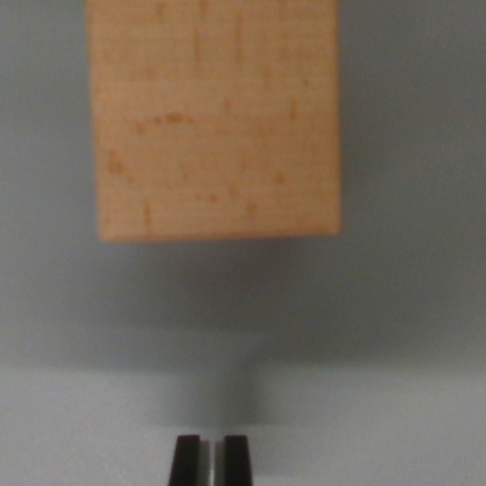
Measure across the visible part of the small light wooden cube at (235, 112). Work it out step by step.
Real span ≈ 4.4 cm
Endpoints: (91, 118), (338, 108)
Apparent span = √((338 - 91)² + (118 - 108)²) = 247 px
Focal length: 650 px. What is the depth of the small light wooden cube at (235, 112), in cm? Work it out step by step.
Distance = focal length · real span / apparent span = 650 · 4.4 / 247 = 11.6 cm
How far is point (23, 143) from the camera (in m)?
0.157
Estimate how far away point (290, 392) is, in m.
0.162
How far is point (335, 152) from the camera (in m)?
0.115
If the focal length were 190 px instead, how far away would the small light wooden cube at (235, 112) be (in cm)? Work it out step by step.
Distance = focal length · real span / apparent span = 190 · 4.4 / 247 = 3.4 cm
